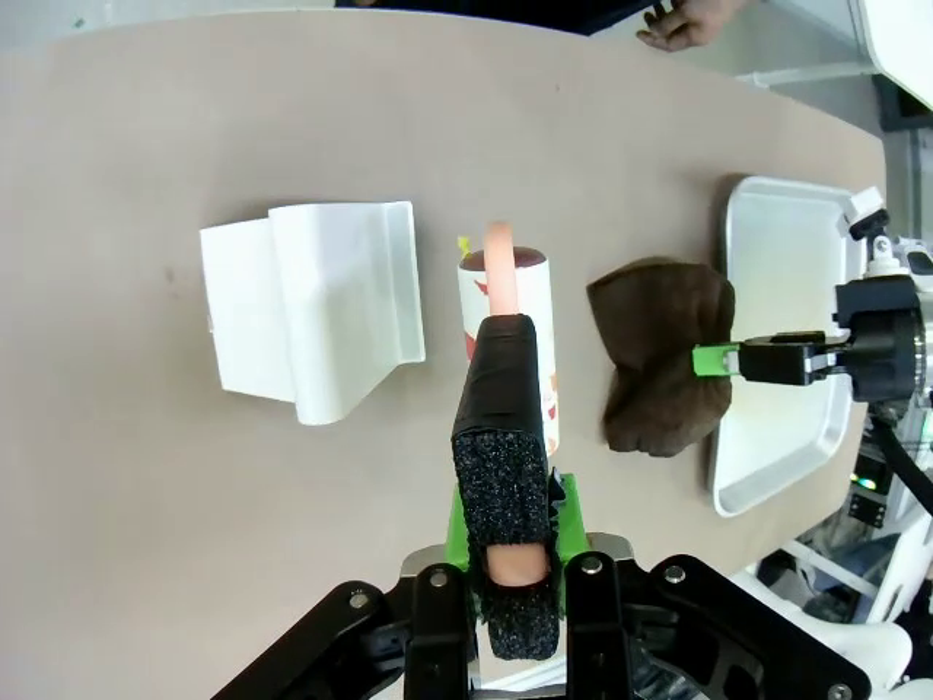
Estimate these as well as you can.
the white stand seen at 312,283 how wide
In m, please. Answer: ~0.137 metres.
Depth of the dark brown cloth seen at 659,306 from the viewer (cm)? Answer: ~39.8 centimetres.
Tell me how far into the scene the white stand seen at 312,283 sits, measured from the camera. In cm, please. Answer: ~23.9 centimetres.
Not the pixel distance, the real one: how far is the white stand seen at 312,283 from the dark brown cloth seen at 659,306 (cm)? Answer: ~27.4 centimetres.
